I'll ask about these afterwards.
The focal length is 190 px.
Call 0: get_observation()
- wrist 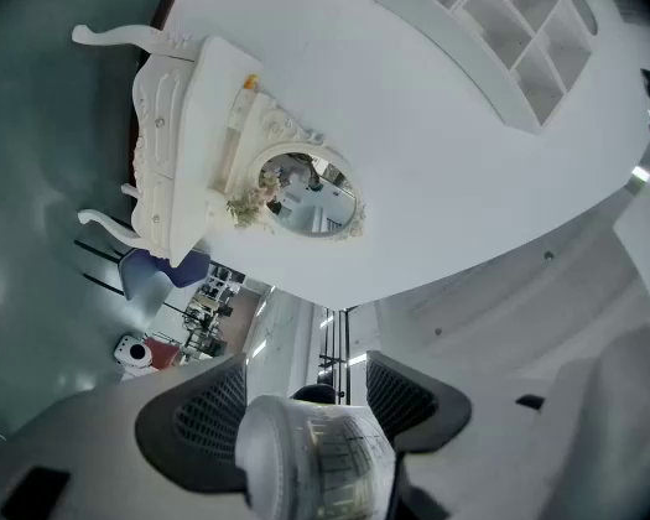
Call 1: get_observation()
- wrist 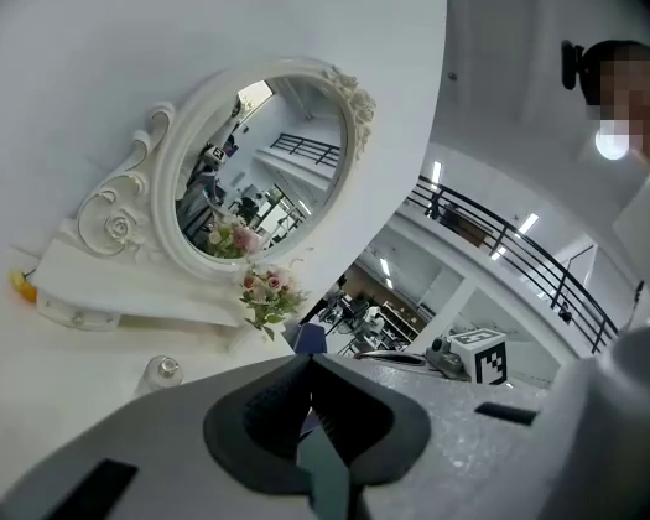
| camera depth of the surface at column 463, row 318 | 2.39 m |
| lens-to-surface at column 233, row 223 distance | 0.58 m |
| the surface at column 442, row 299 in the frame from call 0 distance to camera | 4.50 m |
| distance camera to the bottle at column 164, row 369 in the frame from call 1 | 0.21 m |
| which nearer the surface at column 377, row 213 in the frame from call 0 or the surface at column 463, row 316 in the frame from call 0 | the surface at column 377, row 213 in the frame from call 0 |
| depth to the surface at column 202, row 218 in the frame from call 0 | 0.87 m |
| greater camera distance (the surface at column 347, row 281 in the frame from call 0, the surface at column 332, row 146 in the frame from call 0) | the surface at column 347, row 281 in the frame from call 0 |
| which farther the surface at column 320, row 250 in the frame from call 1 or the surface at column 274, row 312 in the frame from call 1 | the surface at column 320, row 250 in the frame from call 1 |
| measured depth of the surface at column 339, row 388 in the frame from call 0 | 3.27 m |
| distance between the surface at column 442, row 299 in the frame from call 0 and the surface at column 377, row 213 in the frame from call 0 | 4.62 m |
